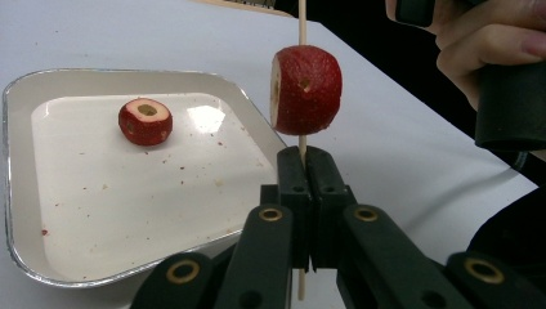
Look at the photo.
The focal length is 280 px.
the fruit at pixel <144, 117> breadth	0.030 meters.
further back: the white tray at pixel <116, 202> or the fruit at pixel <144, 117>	The fruit.
